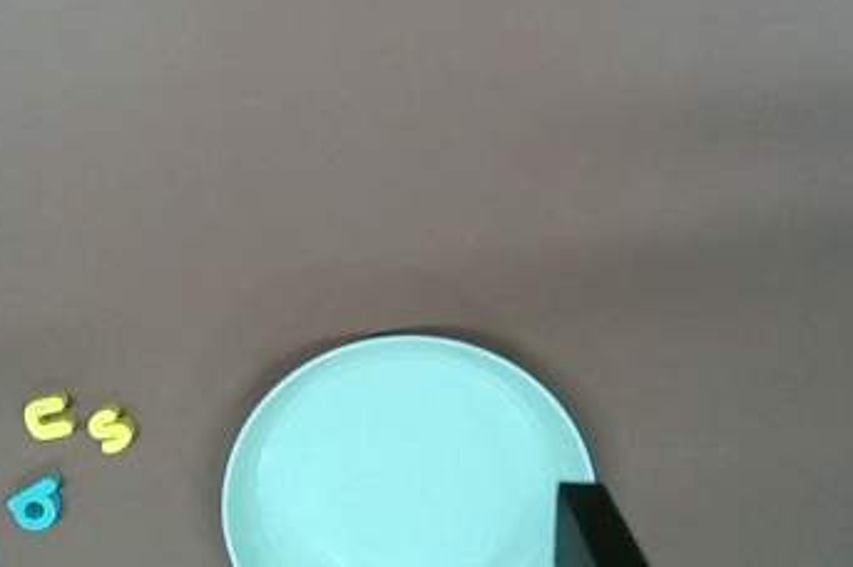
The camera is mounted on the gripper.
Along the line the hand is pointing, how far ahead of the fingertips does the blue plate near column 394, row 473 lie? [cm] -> 34.6
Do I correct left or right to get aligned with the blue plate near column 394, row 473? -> right
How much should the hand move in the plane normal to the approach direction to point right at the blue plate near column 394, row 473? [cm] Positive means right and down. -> [4.0, 15.7]
